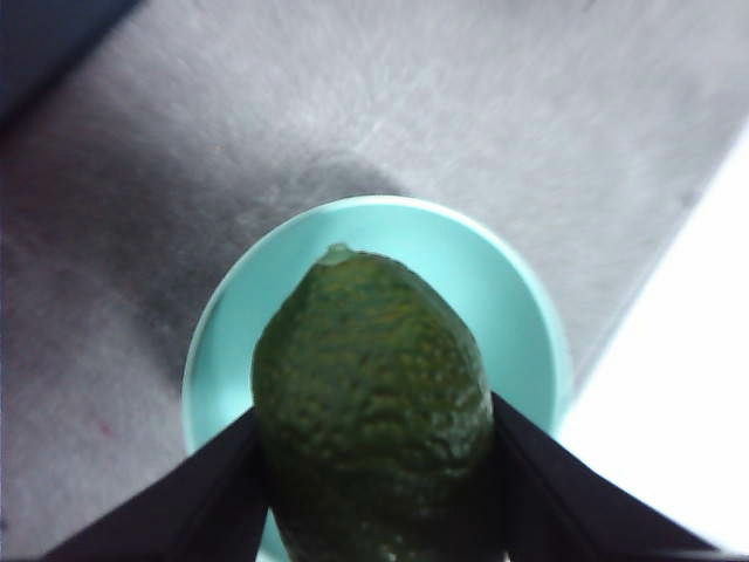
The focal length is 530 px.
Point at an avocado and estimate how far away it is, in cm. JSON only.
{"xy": [370, 389], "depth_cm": 9.7}
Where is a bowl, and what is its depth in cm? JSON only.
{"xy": [482, 278], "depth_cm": 19.3}
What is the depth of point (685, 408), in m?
0.27
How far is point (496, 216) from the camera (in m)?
0.24
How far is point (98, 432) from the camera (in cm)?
19.3
